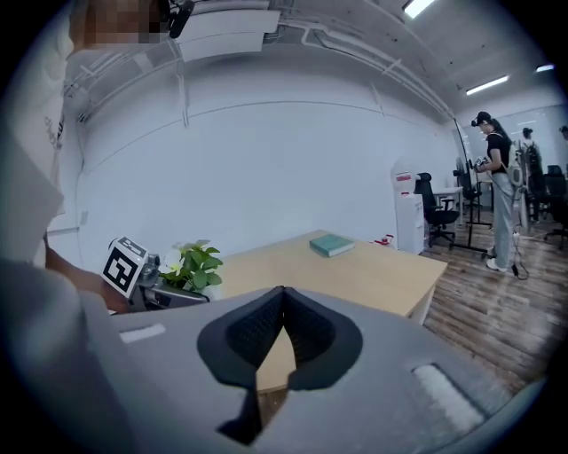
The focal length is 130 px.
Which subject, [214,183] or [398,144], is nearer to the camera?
[214,183]

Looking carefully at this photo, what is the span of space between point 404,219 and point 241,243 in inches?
76.45

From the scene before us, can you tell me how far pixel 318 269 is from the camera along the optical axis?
0.541 metres

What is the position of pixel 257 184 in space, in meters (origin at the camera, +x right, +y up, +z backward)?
(-0.223, 0.333, -1.096)

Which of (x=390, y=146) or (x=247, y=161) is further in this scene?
(x=390, y=146)

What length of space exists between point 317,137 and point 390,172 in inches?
44.02

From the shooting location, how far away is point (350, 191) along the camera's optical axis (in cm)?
129.9

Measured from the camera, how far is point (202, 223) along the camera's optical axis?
1.021 m

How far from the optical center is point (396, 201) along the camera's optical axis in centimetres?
145.4

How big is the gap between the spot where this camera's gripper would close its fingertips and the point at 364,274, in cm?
44.1

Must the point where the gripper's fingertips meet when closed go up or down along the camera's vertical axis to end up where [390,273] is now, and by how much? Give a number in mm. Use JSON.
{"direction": "down", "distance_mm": 114}

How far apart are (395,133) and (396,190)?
93.6cm

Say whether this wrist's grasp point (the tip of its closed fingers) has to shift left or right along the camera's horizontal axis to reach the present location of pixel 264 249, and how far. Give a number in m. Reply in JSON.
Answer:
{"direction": "left", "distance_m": 0.140}

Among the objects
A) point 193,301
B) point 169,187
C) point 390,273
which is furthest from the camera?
point 169,187

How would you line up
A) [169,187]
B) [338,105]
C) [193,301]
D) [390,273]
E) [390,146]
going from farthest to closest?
[390,146] > [338,105] > [169,187] > [390,273] > [193,301]

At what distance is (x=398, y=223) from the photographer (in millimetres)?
1497

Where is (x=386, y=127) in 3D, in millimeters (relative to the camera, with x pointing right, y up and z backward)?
(1452, 1383, -1382)

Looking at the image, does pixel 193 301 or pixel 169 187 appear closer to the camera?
pixel 193 301

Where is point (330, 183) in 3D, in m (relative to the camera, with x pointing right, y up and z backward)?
(0.451, 0.394, -1.241)

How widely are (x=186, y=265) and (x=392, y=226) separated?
2065mm

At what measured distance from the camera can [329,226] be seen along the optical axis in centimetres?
127.2

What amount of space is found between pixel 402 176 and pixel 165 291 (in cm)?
214.0

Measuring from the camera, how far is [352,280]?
40.3 centimetres

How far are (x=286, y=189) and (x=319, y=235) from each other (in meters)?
0.484

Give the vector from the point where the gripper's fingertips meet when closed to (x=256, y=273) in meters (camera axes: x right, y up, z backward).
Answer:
(-0.126, -0.188, -0.519)

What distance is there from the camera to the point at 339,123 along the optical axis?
4.001ft

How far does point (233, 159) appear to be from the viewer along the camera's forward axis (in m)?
1.036
